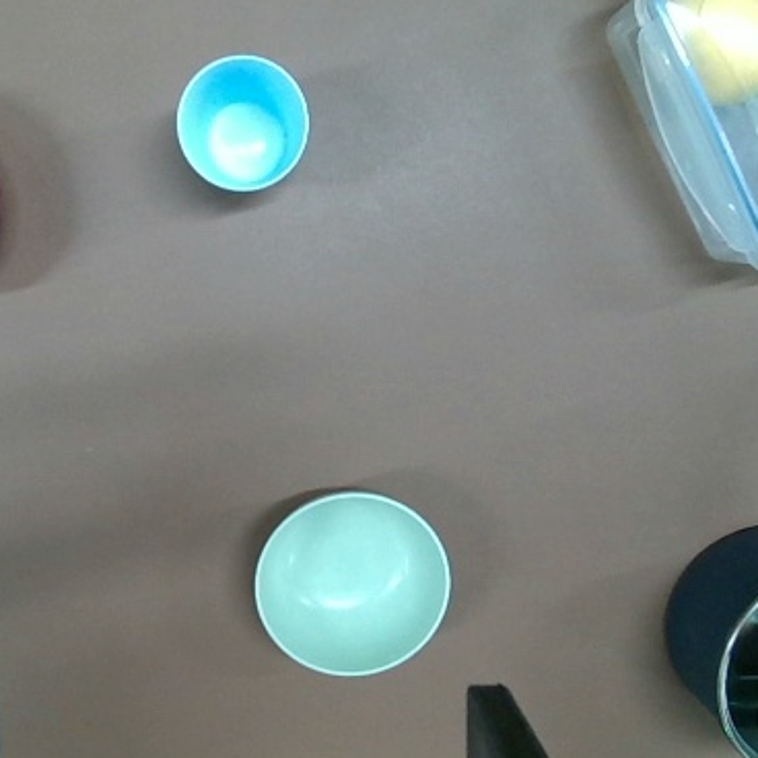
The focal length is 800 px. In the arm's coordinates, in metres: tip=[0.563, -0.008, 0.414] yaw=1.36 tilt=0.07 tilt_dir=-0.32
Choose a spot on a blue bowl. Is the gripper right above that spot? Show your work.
Blue bowl: pixel (244, 116)
Spot straight below the gripper: (270, 386)
Offset right in the image ≈ -0.014 m
Offset up in the image ≈ 0.184 m
Image right, in the arm's axes = (cos(yaw), sin(yaw)) = (cos(1.36), sin(1.36)) = (0.209, 0.978)
Image up, in the arm's axes = (-sin(yaw), cos(yaw)) = (-0.978, 0.209)
Move = offset right × image right + offset up × image up = -0.014 × (0.209, 0.978) + 0.184 × (-0.978, 0.209) = (-0.183, 0.025) m
Goal = tip + move = (0.563, -0.008) + (-0.183, 0.025) = (0.380, 0.017) m
Length of the move = √((-0.183)² + 0.025²) = 0.185 m
Lined up (within 0.02 m)? 0.185 ≥ 0.02, so no
